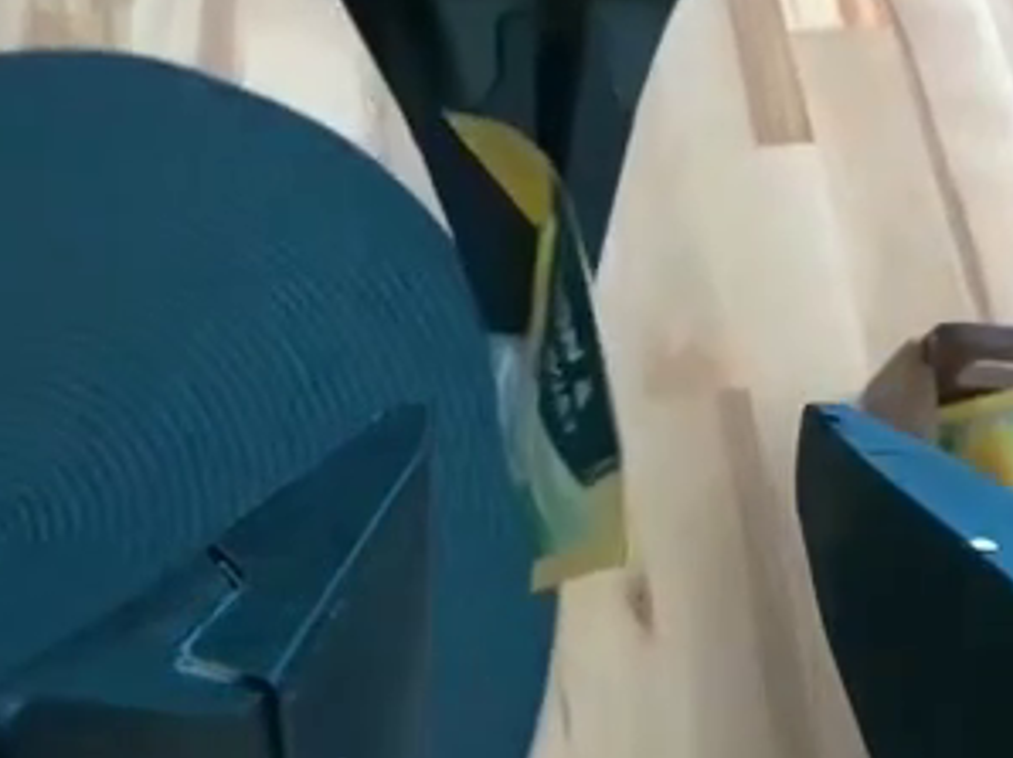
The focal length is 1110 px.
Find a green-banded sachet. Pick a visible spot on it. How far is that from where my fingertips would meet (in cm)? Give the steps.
Where the fingertips would meet: pixel (643, 463), depth ≈ 10.9 cm
Green-banded sachet: pixel (552, 368), depth ≈ 16.5 cm
Forward = object depth − fingertip depth = 16.5 − 10.9 = 5.6 cm
Right of the fingertips ≈ -0.8 cm
Down from the fingertips ≈ -0.5 cm
Straight-line distance = √(forward² + right² + down²) = √(5.6² + (-0.8)² + (-0.5)²) = 5.7 cm
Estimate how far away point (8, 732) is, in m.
0.03
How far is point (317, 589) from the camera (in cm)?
6.7
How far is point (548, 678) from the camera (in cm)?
34.1
